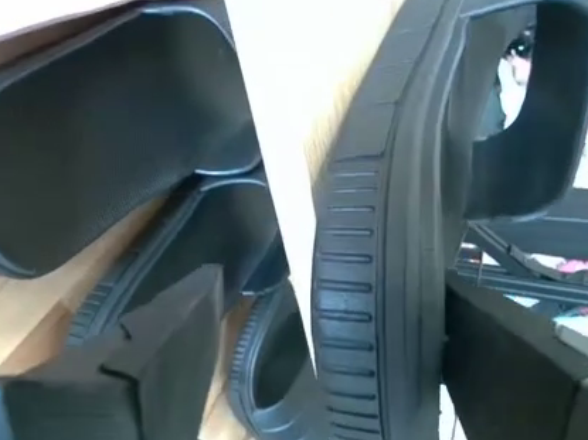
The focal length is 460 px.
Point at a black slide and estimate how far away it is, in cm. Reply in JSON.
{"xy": [71, 135], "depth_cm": 19.3}
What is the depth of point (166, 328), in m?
0.072
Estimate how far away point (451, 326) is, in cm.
9.1
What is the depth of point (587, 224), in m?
2.777
